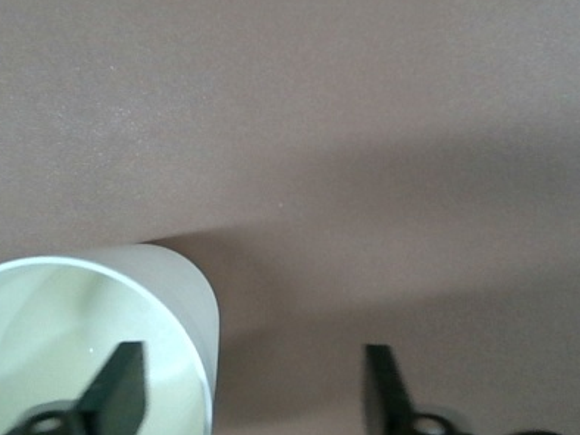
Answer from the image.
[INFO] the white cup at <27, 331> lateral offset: left 7.6 centimetres
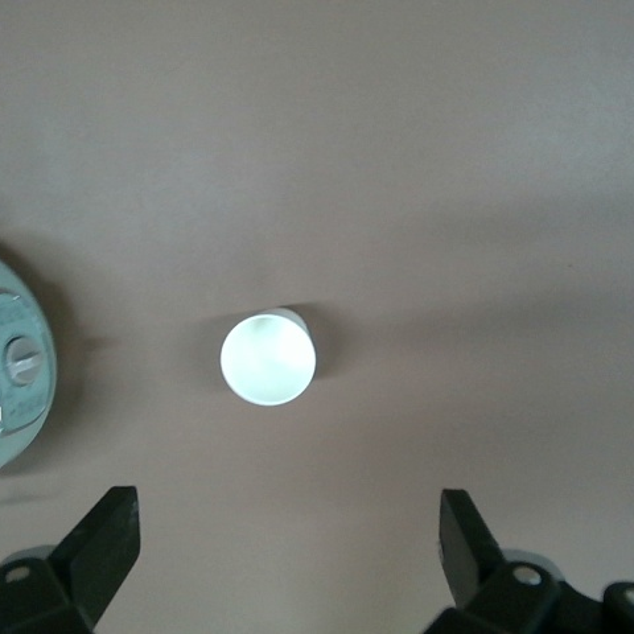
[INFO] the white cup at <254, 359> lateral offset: left 4.7 centimetres
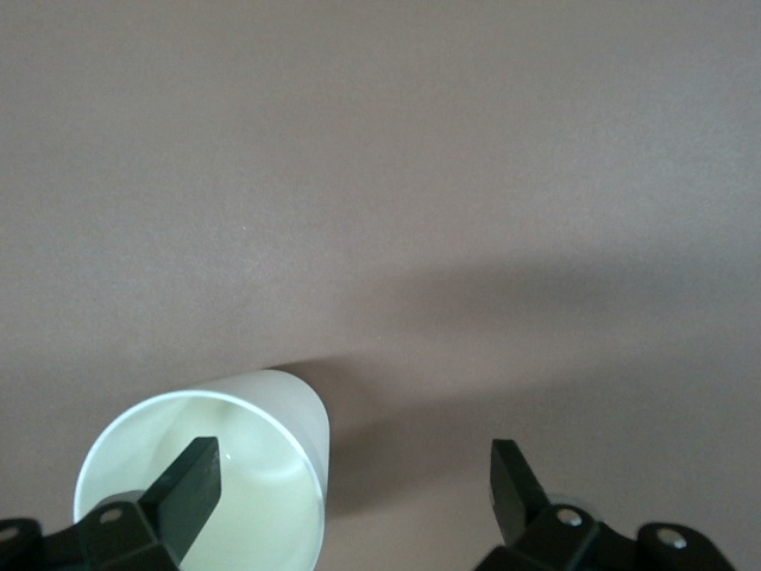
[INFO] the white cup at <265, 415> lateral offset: left 2.5 centimetres
